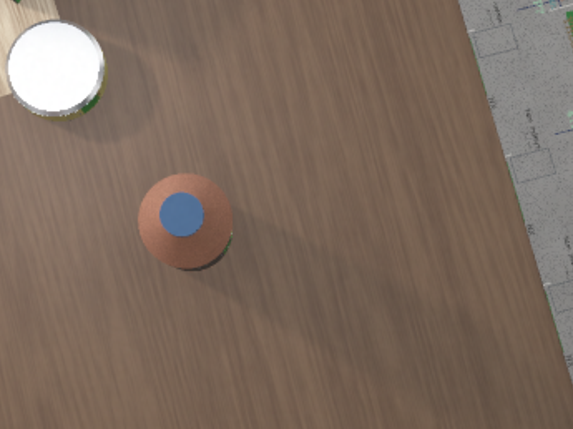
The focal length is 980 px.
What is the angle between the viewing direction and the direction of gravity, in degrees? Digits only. 5
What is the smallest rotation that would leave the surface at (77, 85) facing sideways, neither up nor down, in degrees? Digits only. 90
